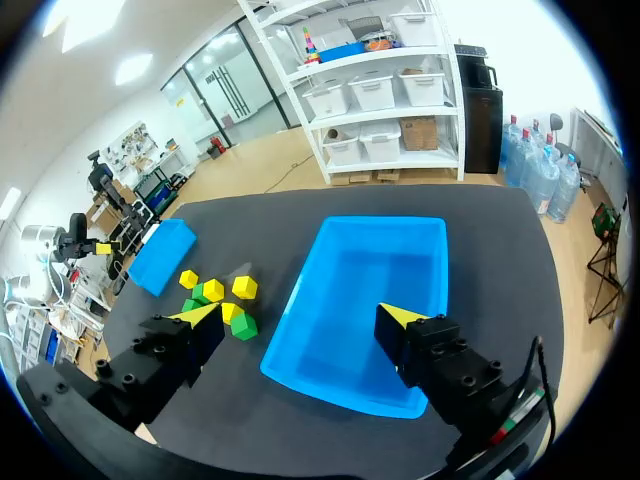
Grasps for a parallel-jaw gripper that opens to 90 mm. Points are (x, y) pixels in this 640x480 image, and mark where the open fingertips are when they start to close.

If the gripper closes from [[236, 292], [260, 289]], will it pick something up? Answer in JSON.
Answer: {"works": true}

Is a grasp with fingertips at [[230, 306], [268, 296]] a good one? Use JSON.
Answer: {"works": false, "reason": "slips"}

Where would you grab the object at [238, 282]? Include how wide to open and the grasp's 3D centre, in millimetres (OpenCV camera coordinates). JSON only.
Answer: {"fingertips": [[231, 293], [267, 280]], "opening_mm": 80, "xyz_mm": [-106, 98, 364]}

